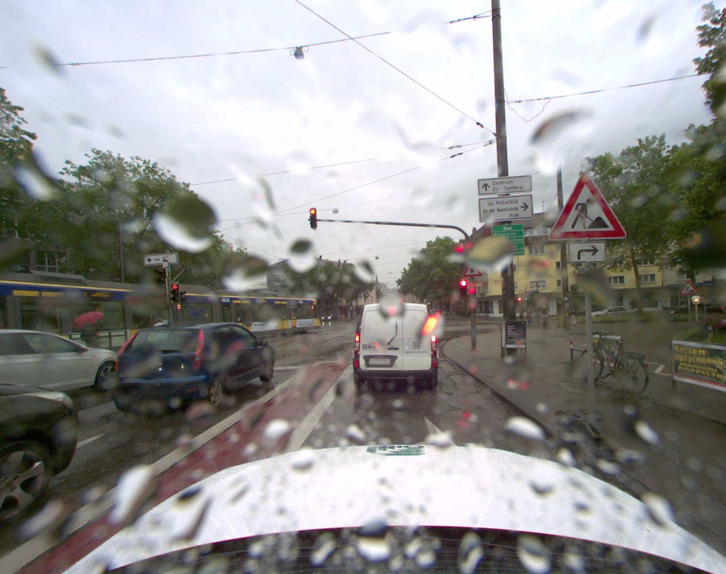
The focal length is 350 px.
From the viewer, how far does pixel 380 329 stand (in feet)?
22.8

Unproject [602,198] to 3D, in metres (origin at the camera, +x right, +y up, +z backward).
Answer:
(2.60, 0.95, -3.70)

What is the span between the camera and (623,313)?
32.3m

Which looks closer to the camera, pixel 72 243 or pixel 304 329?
pixel 304 329

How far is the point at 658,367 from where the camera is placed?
5.56 metres

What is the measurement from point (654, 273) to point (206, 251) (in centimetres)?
6193

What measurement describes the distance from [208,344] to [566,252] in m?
5.43

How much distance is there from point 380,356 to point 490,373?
3116 millimetres

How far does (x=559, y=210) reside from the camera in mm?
3741

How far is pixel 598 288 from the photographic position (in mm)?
49144

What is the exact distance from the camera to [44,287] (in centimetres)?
1305

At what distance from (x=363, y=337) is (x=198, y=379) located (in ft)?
9.67

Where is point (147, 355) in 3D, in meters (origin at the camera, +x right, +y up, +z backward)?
(-3.31, -1.06, -5.71)

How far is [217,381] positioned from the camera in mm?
6020

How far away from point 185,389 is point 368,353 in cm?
318

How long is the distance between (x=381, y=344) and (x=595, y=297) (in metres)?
55.5

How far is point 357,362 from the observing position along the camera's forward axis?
271 inches

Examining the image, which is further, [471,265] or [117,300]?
[117,300]

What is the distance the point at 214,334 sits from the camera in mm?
5963

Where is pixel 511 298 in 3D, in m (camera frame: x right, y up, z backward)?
(4.91, -0.39, -11.25)

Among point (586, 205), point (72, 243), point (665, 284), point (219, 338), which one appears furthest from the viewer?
point (665, 284)

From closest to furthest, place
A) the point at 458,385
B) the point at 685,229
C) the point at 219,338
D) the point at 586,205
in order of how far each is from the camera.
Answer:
the point at 586,205 → the point at 219,338 → the point at 458,385 → the point at 685,229

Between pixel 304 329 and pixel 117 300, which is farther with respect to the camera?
pixel 304 329
